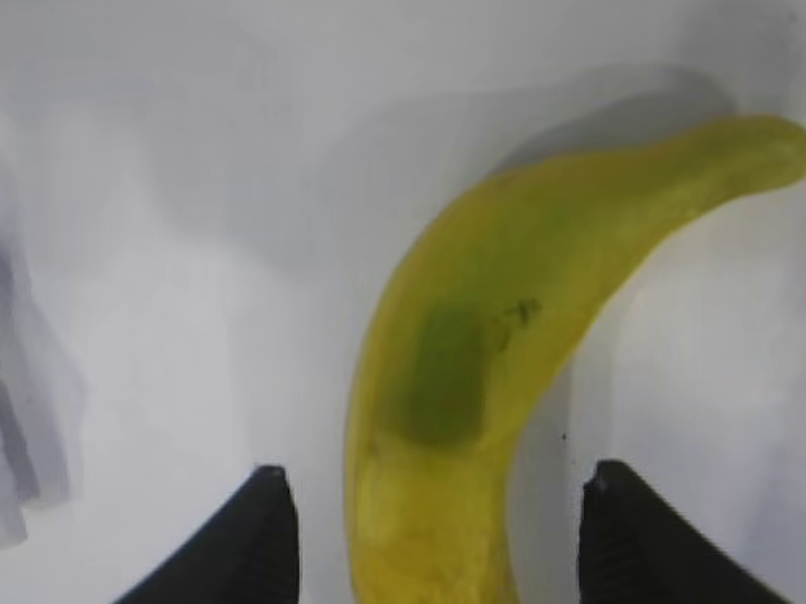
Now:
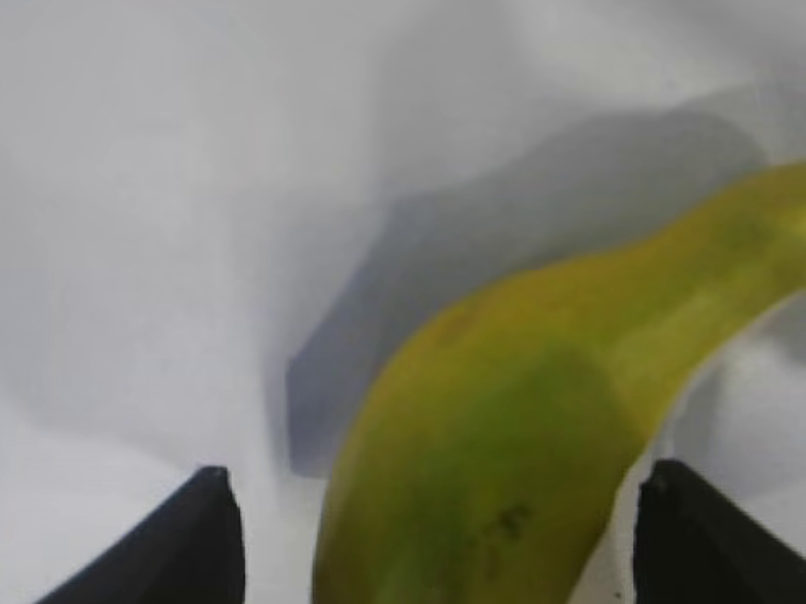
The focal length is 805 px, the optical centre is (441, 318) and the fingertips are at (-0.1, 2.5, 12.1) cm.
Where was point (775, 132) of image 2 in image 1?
[746, 93]
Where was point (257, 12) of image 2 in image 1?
out of view
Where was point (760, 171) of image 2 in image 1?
[732, 118]
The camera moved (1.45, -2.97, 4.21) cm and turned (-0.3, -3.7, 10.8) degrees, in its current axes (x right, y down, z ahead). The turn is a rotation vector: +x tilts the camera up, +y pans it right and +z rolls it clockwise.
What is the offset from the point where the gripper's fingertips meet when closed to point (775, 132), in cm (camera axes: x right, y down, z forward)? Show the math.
In image 1: (746, 93)
Lens distortion: small
Corrected for the turn = (746, 93) rotated by (0.3, 3.7, -10.8) degrees = (757, 23)
Parallax in y = 23 - 132 = -109 px
Pixels from centre = 23 - 318 = -295 px
Depth = (focal length * move down - pixels from centre * move ahead) / parallax = (805 * (-2.97) - (-295) * 4.21) / (-109) = (-2390.85 - (-1241.95)) / (-109) = -1148.9 / (-109) = 10.5 cm
Right of the camera = (x - centre x) * depth / focal length = (775 - 441) * 10.5 / 805 = 4.4 cm
Down from the camera = (y - centre y) * depth / focal length = (132 - 318) * 10.5 / 805 = -2.4 cm
Offset = (right, down, depth) - fingertips = (4.4, -2.4, 10.5) - (-0.1, 2.5, 12.1) = (4.5, -4.9, -1.6) cm
If I closed now, would that point be between the fingertips? no
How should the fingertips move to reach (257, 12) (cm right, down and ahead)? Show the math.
In image 1: out of view, so can't triangulate
Depth ~ 11.1 cm
Right of the camera = (x - centre x) * depth / focal length = (257 - 441) * 11.1 / 805 = -2.5 cm
Down from the camera = (y - centre y) * depth / focal length = (12 - 318) * 11.1 / 805 = -4.2 cm
Offset = (right, down, depth) - fingertips = (-2.5, -4.2, 11.1) - (-0.1, 2.5, 12.1) = (-2.4, -6.7, -1.0) cm
If I closed now, would that point be between the fingertips? no
